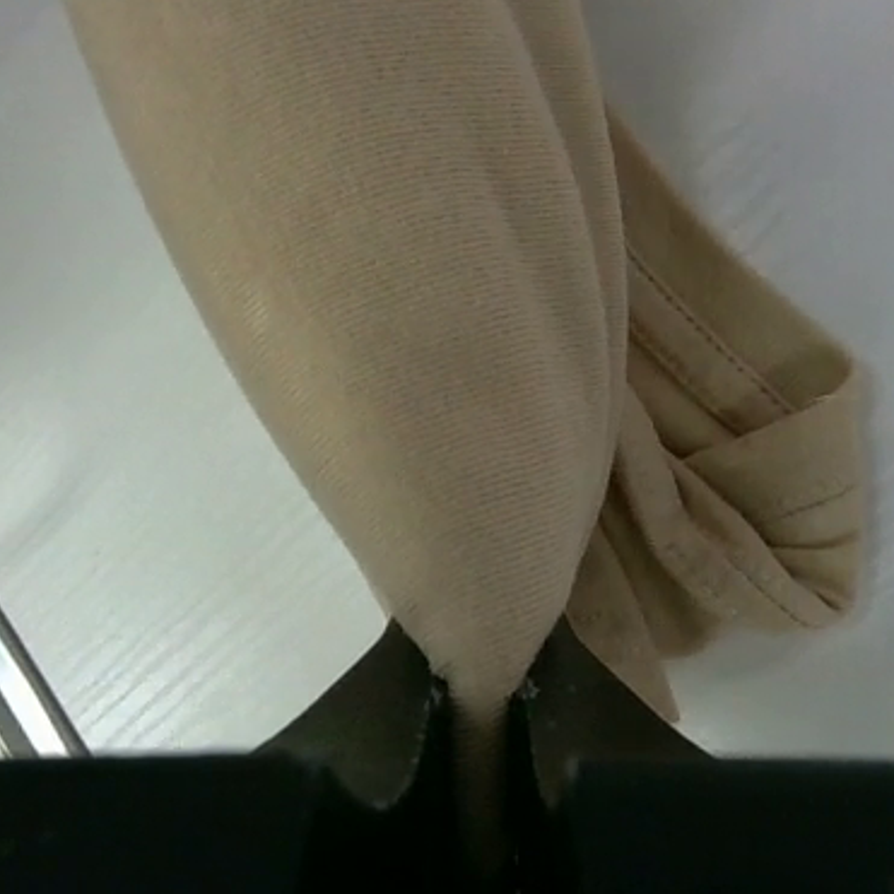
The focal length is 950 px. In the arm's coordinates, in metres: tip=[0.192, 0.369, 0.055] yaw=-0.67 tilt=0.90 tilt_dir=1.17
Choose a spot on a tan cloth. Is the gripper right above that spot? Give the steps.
Tan cloth: pixel (343, 59)
Where the gripper would land: (560, 552)
Offset right in the picture ≈ 0.002 m
Offset up in the picture ≈ 0.064 m
Picture right, in the arm's axes = (cos(yaw), sin(yaw)) = (cos(-0.67), sin(-0.67)) = (0.784, -0.621)
Picture up, in the arm's axes = (-sin(yaw), cos(yaw)) = (0.621, 0.784)
Move = offset right · picture right + offset up · picture up = 0.002 · (0.784, -0.621) + 0.064 · (0.621, 0.784) = (0.041, 0.049) m
Target = tip + move = (0.192, 0.369) + (0.041, 0.049) = (0.233, 0.418) m
Length of the move = √(0.041² + 0.049²) = 0.064 m
Lined up (within 0.02 m)? 0.064 ≥ 0.02, so no
